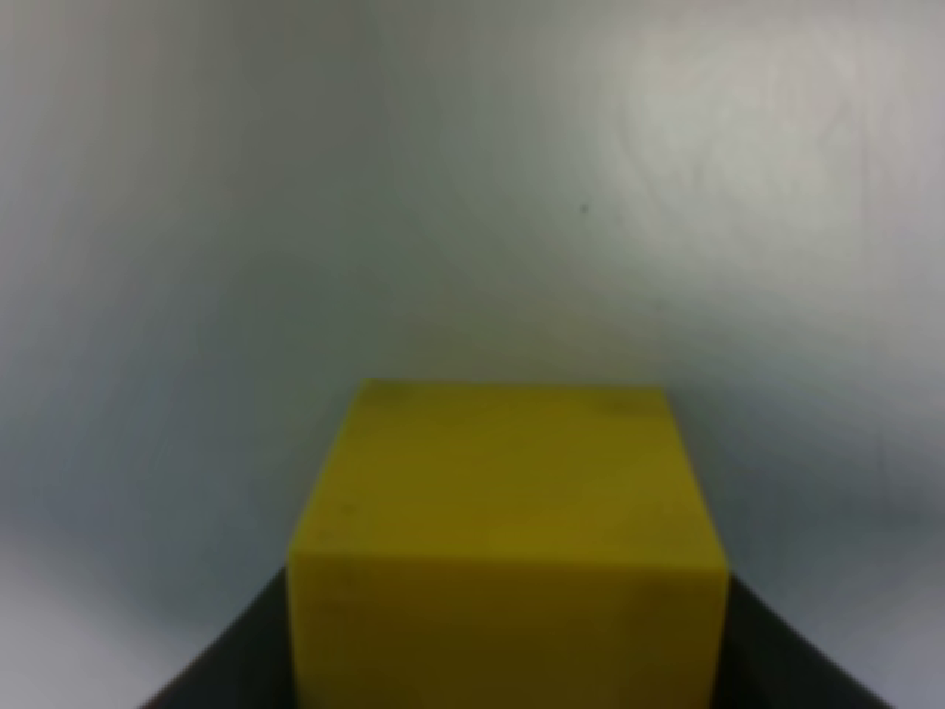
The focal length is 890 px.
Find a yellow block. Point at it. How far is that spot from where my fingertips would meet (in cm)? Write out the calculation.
Where the fingertips would meet: pixel (505, 578), depth ≈ 12.4 cm
Yellow block: pixel (507, 545), depth ≈ 9.4 cm
Ahead = object depth - fingertip depth = 9.4 - 12.4 = -3.0 cm
Right of the fingertips ≈ -0.1 cm
Down from the fingertips ≈ -1.1 cm
Straight-line distance = sqrt(ahead^2 + right^2 + down^2) = sqrt((-3.0)^2 + (-0.1)^2 + (-1.1)^2) = 3.2 cm
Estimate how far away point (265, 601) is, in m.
0.102
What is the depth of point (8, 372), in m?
0.133
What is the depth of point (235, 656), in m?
0.090
